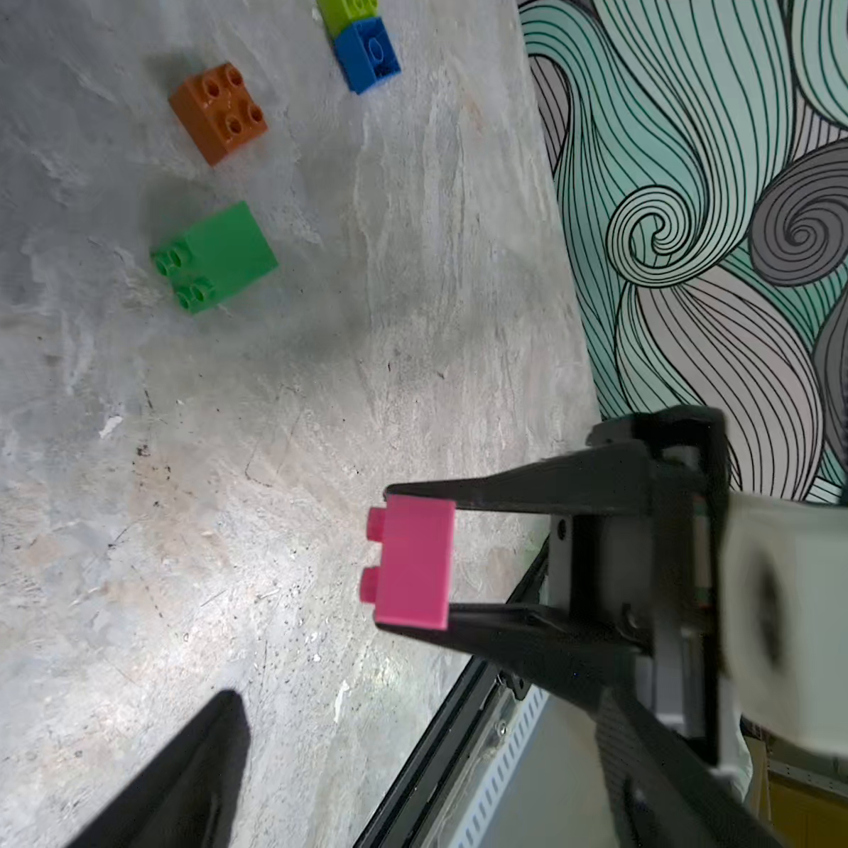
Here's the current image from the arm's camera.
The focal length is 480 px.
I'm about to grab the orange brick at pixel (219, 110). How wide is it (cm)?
3.8 centimetres
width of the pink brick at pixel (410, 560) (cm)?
2.0 centimetres
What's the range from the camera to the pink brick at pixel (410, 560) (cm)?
13.7 centimetres
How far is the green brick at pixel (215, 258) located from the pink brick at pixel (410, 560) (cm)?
16.9 centimetres
